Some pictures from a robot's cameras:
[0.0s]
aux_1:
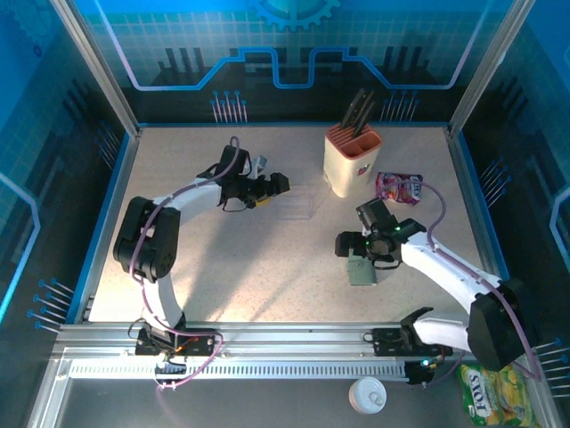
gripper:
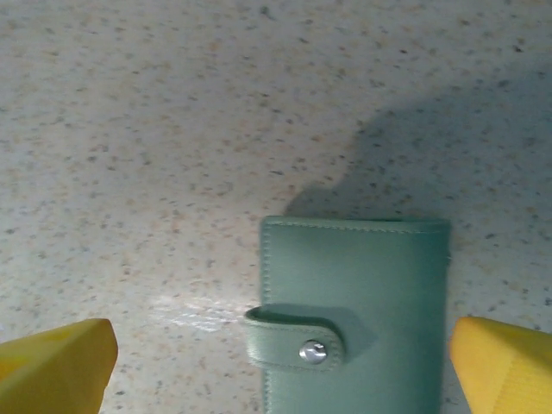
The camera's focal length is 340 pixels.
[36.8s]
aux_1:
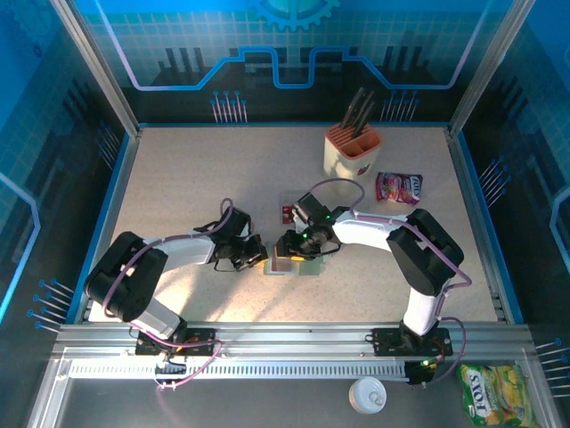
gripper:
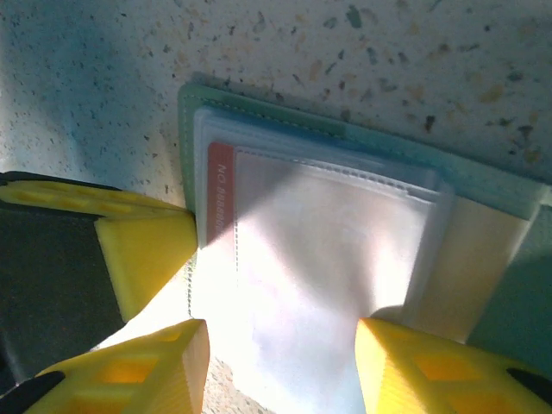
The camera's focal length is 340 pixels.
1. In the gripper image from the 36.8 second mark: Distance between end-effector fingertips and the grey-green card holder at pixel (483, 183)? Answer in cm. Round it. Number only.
6
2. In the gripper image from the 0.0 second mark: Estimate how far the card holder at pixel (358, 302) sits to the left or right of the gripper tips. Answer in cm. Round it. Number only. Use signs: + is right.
3
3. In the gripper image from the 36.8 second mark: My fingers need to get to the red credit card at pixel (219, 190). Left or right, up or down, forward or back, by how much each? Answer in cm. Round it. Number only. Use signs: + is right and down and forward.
-2, -3, 3
